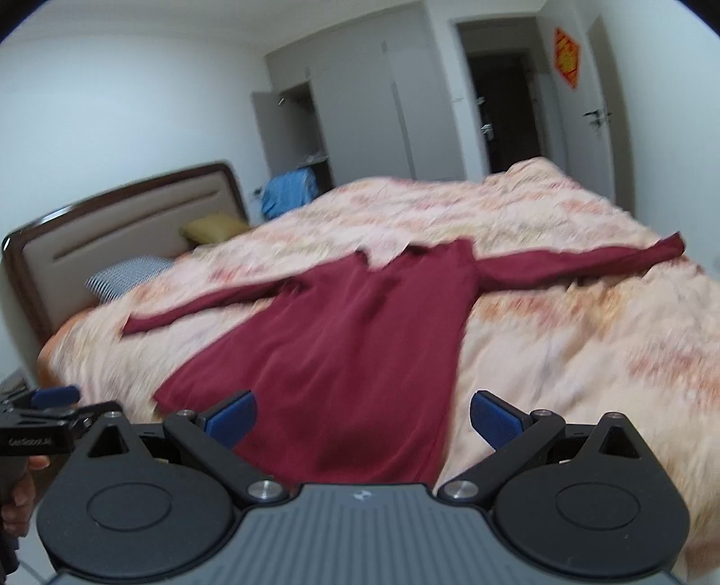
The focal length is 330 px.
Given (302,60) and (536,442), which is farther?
(302,60)

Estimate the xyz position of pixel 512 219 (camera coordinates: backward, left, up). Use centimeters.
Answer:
(-76.6, -37.6, 23.9)

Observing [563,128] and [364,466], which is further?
[563,128]

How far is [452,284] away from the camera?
0.471 meters

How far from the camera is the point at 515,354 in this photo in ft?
1.042

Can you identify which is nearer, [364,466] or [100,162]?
[364,466]

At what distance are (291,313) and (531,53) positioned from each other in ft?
14.928

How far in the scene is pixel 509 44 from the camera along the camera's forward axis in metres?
2.714

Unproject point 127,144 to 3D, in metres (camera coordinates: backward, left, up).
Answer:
(-1.630, 1.611, 1.152)

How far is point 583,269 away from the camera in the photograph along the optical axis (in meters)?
0.417

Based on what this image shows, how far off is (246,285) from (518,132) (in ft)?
14.463

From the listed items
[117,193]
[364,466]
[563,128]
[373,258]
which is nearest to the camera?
[364,466]

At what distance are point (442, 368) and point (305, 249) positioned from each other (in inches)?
28.00

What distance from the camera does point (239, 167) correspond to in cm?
264.2

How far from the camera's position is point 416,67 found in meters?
2.421

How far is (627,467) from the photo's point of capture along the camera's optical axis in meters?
0.052

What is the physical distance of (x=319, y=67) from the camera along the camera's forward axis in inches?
105.32

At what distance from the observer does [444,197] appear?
134.5 cm

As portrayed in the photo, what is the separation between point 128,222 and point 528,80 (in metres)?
4.600

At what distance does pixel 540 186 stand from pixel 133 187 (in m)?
2.127

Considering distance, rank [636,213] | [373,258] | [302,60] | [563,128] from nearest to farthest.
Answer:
[373,258] → [636,213] → [563,128] → [302,60]

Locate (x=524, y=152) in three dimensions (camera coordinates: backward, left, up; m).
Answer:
(-3.719, -2.134, 2.149)

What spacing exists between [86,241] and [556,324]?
1993mm
